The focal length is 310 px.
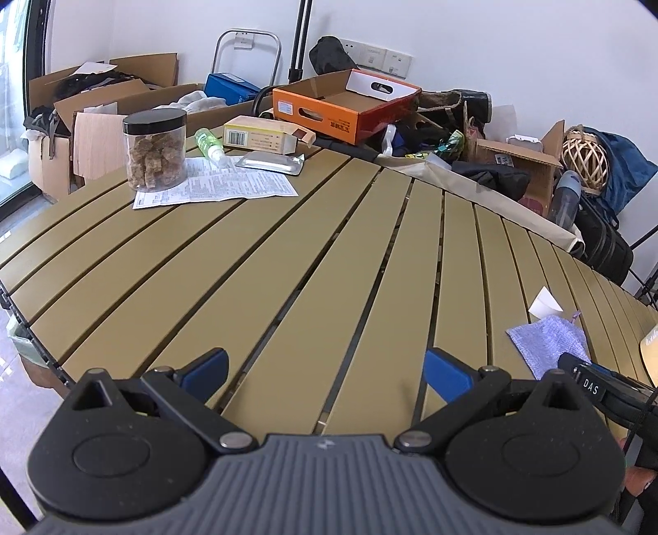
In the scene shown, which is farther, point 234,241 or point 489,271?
point 489,271

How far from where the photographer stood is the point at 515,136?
707mm

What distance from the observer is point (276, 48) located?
903 mm

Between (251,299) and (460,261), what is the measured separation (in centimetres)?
24.8

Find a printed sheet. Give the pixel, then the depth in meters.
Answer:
(213,187), 0.363 meters

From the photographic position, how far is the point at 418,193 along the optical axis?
47.8 cm

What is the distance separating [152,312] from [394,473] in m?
0.217

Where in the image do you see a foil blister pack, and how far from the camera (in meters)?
(271,163), 0.427 meters

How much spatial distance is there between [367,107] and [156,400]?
81.2 cm

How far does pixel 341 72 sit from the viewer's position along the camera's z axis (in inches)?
29.13

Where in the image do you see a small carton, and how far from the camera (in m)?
[262,138], 0.461 m

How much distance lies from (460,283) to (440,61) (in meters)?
0.889

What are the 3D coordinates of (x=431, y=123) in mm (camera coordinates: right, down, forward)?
(294, -433, 767)

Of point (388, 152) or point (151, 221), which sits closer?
point (151, 221)

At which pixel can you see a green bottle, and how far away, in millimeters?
[209,144], 418 millimeters

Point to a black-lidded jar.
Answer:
(156,152)

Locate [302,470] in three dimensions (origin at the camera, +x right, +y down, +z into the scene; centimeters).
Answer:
(-0.5, 3.8, 5.0)

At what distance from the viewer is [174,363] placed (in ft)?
0.595

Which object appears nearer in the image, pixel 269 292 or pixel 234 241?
pixel 269 292

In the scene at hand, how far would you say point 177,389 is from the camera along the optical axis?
78mm

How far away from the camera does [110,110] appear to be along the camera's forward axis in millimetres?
708

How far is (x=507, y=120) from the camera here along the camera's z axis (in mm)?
722
